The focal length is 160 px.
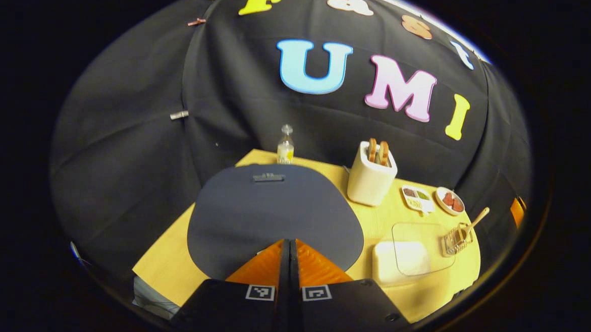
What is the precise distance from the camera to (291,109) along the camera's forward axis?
684 mm

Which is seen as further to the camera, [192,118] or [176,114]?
[192,118]

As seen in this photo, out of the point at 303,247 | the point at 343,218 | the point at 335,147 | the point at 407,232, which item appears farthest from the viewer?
the point at 335,147

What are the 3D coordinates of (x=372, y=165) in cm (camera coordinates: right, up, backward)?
(22.2, 0.3, -42.8)

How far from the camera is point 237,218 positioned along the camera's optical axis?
0.173 m

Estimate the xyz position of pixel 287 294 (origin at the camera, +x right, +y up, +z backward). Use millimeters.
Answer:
(-4, -79, -61)

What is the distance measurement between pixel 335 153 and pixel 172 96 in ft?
2.940

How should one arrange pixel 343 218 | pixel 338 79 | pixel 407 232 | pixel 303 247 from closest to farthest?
pixel 303 247, pixel 343 218, pixel 407 232, pixel 338 79

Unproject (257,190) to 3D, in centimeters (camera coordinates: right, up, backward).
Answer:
(-5.3, -3.8, -21.5)

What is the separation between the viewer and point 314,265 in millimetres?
96

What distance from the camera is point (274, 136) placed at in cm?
76.2

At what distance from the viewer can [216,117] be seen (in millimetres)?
739

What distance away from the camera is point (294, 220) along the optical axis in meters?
0.178

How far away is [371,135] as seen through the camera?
670 mm

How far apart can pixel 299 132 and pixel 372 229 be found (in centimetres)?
54.8

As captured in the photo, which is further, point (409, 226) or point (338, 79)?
point (338, 79)

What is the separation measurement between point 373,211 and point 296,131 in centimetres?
50.2

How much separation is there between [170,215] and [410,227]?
3.798 ft

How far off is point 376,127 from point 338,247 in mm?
665

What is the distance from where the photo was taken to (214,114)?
2.405ft

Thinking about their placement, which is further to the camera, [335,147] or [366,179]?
[335,147]

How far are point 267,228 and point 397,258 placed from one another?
1.193 feet

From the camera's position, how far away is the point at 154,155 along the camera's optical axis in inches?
22.03
